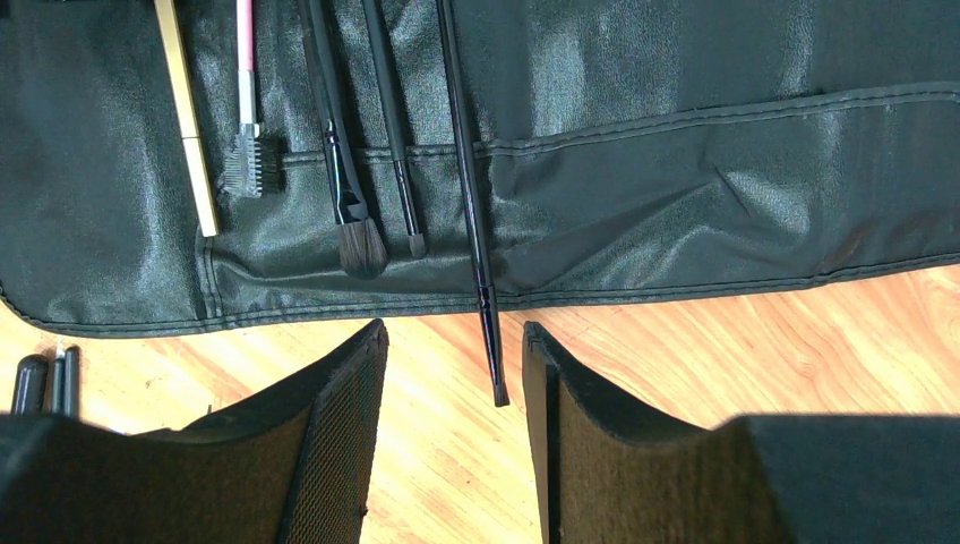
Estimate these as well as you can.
The thin black brush near (385,68), left of the hand or right of it?
Left
If I wanted my jaws lined up with the tan-handled brush near (202,195), how far would I slide sideways (centimetres)? No need to be exact. Say it as you would aloud.
Left by eleven centimetres
Tool tip moves 20 centimetres along its heading. Still short of the tan-handled brush near (202,195) afterwards? Yes or no?
No
What forward distance along the approach axis separates the fingertips from the thin black brush near (385,68) (centimetres)? No need to be exact. Say it as you would aloud.
Ten centimetres
